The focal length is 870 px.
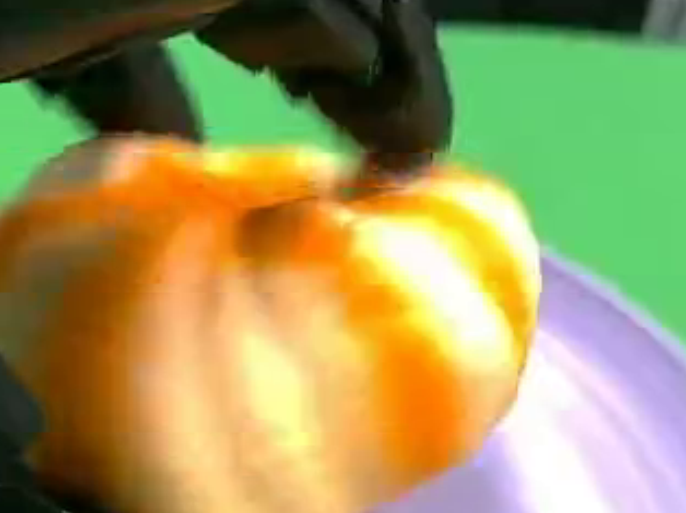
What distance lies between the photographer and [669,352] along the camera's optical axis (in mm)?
218

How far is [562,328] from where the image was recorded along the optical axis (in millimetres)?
237

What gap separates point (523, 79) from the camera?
0.44m

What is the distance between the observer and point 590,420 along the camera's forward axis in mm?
222

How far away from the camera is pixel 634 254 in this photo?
0.31m

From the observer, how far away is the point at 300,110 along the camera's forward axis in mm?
378

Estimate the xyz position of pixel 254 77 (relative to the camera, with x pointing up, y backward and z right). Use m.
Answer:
(0.084, -0.399, -0.042)

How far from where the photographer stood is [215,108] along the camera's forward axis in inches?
14.39

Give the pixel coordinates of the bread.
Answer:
(254, 350)

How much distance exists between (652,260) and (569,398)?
10.1 cm

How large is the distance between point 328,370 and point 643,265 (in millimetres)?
207

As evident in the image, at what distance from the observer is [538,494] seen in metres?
0.20

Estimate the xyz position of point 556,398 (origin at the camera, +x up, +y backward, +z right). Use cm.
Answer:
(-3.7, -22.8, 5.5)
